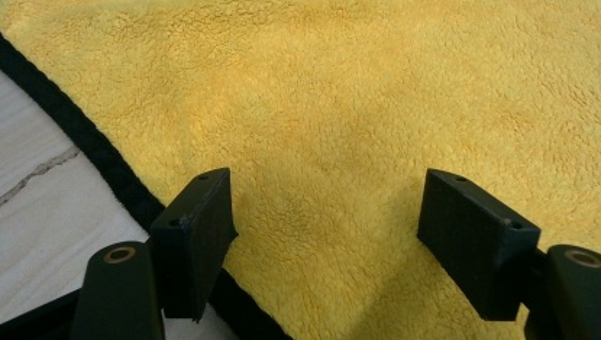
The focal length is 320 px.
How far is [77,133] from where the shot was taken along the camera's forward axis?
0.399 feet

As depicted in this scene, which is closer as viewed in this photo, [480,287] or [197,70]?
[480,287]

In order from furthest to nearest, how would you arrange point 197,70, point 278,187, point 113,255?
point 197,70
point 278,187
point 113,255

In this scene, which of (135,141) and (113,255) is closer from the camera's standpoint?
(113,255)

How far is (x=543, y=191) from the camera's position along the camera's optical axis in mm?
98

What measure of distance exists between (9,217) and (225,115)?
8.5 centimetres

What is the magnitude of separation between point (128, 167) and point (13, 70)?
84 mm

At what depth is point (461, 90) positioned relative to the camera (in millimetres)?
119

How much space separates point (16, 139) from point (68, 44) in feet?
0.144

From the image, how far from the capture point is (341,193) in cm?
9.7

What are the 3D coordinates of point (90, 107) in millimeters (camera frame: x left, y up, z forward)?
(77, 23, 114)

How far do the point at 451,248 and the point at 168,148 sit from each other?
89 millimetres

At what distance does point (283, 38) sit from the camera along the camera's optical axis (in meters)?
0.132

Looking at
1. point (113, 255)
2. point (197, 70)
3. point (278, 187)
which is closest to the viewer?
point (113, 255)

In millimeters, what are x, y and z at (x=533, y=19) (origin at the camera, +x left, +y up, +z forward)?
(-105, 68, 141)

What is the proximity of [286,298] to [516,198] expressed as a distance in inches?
3.02

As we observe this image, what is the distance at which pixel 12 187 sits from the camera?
0.115 m

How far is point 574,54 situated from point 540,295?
118 mm

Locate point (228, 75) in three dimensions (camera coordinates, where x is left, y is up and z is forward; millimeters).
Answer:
(28, 36, 121)

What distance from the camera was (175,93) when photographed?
11.4 cm

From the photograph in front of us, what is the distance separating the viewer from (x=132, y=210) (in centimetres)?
10.8

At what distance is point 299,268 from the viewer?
0.088 metres

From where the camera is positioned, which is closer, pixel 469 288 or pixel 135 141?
pixel 469 288
